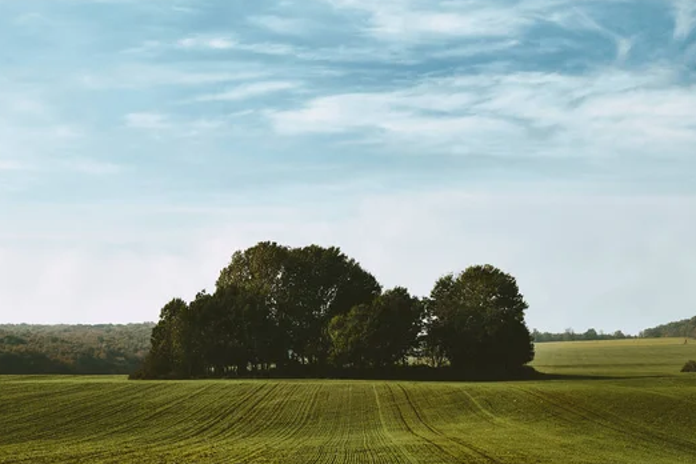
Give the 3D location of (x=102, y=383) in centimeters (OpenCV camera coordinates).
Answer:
(-2234, 1375, 6794)

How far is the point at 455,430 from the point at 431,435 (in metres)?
3.53

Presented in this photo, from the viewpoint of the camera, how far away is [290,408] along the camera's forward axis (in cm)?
5507

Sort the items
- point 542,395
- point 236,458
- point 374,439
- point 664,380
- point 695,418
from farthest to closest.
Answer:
point 664,380 > point 542,395 > point 695,418 > point 374,439 > point 236,458

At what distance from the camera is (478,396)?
59597 millimetres

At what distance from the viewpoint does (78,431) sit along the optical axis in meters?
43.2

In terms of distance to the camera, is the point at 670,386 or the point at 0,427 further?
the point at 670,386

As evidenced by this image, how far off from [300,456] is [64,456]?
10.1 metres

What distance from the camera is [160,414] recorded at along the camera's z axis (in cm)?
5060

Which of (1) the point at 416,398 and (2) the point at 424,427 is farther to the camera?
(1) the point at 416,398

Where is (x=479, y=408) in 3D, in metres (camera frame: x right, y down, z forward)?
(9.48, 12.78, 54.67)

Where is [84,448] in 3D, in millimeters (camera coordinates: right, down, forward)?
(-12393, 10202, 35197)

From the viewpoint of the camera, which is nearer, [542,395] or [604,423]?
[604,423]

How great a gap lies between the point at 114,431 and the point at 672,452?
30.5 m

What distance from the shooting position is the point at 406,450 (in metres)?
36.1

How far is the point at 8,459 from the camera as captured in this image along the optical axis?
1186 inches

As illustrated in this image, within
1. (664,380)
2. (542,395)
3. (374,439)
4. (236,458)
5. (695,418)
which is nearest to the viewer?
(236,458)

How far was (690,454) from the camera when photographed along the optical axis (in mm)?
37858

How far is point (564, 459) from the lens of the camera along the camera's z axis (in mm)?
33006

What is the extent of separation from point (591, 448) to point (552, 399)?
19656 millimetres

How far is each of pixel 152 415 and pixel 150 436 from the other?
842 cm

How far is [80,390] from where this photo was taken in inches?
2386

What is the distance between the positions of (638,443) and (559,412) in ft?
36.5
